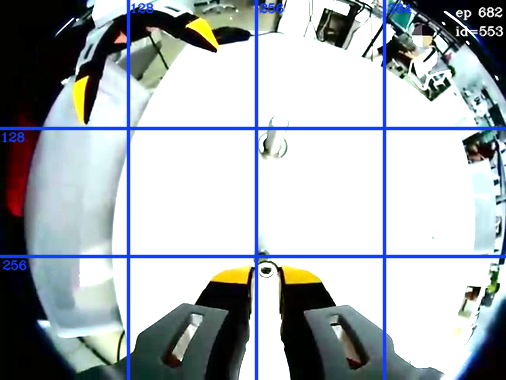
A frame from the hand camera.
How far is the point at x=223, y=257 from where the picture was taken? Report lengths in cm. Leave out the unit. 18.3
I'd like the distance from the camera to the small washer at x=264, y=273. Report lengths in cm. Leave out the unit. 11.7
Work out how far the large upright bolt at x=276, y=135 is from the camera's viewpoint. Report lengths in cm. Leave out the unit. 15.5
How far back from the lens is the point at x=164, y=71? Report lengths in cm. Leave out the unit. 107.7
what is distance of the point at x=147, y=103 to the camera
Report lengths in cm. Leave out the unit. 22.1
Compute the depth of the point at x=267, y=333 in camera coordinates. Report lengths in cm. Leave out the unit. 16.4
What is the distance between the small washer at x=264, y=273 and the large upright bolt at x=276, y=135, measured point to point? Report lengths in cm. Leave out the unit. 12.3
